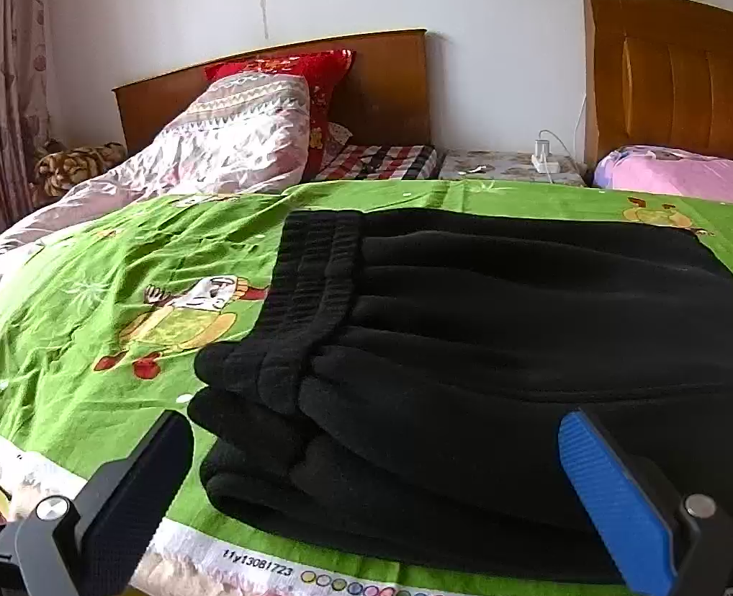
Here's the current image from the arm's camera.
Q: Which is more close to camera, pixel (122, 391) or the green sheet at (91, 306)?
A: pixel (122, 391)
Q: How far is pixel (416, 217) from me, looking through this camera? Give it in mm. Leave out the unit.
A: 254
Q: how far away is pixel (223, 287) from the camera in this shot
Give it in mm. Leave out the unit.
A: 373
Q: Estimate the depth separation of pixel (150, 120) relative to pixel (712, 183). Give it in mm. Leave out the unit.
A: 871
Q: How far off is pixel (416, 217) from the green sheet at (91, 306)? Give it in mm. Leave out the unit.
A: 312
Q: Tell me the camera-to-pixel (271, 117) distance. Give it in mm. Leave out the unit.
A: 1233
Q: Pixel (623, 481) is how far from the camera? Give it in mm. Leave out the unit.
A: 71
